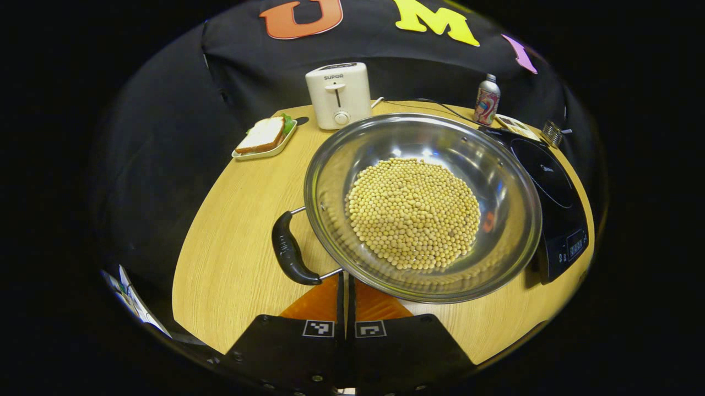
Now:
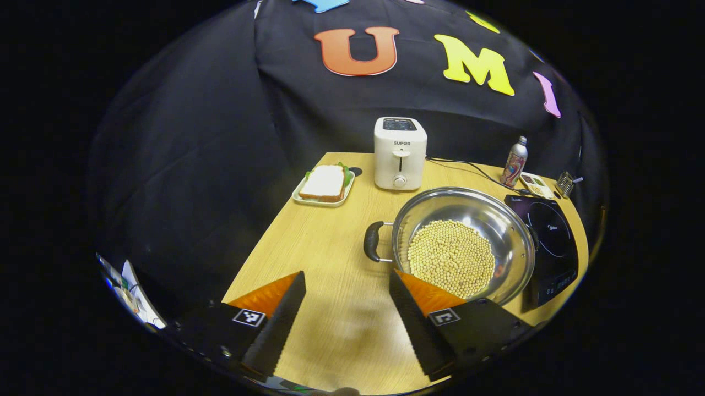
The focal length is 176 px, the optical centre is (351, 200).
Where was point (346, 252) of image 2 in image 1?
[277, 201]
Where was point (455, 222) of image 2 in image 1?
[415, 159]
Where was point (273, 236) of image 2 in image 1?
[212, 198]
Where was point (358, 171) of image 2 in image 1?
[304, 120]
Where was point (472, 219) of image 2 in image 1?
[437, 153]
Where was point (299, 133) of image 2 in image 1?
[249, 100]
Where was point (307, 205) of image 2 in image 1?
[246, 161]
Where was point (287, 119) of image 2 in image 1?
[236, 89]
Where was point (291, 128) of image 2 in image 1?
[240, 97]
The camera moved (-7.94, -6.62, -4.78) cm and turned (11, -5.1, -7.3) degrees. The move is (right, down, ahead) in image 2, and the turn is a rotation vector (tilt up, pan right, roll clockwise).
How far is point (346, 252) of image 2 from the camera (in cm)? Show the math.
In image 1: (277, 201)
Lens distortion: too large to triangulate
Depth by eye ~ 29.1 cm
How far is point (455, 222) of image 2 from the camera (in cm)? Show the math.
In image 1: (415, 159)
Lens distortion: too large to triangulate
Depth by eye ~ 31.5 cm
